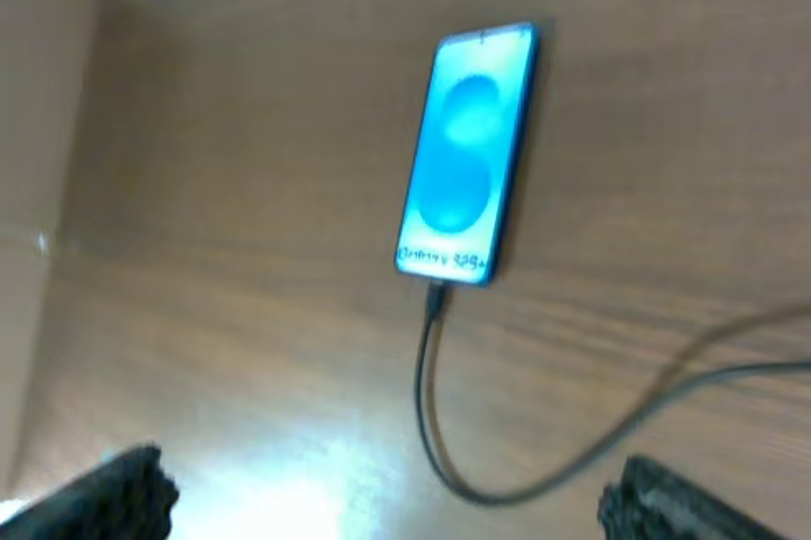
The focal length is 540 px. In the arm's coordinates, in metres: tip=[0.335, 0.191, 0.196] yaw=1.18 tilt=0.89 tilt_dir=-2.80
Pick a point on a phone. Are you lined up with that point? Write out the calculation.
Phone: pixel (467, 153)
Where the gripper would land, going straight down: (675, 422)
Error right in the image ≈ -0.103 m
Error up in the image ≈ 0.160 m
Image right, in the arm's axes = (cos(yaw), sin(yaw)) = (cos(1.18), sin(1.18)) = (0.381, 0.925)
Image up, in the arm's axes = (-sin(yaw), cos(yaw)) = (-0.925, 0.381)
Move = error right · image right + error up · image up = -0.103 · (0.381, 0.925) + 0.160 · (-0.925, 0.381) = (-0.187, -0.034) m
New position = tip + move = (0.335, 0.191) + (-0.187, -0.034) = (0.148, 0.157) m
Distance to move = √((-0.187)² + (-0.034)²) = 0.190 m
Lined up (within 0.02 m)? 0.190 ≥ 0.02, so no
